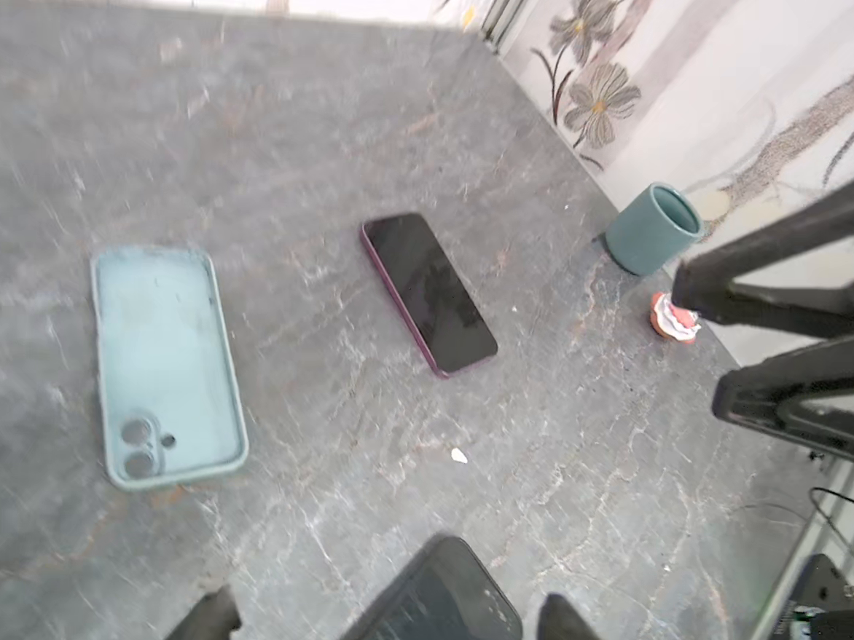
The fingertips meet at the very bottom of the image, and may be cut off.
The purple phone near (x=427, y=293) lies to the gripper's right.
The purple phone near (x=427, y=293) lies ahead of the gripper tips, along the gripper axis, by 32.5 cm.
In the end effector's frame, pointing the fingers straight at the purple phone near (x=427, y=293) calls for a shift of 4.6 cm right and 6.9 cm down.
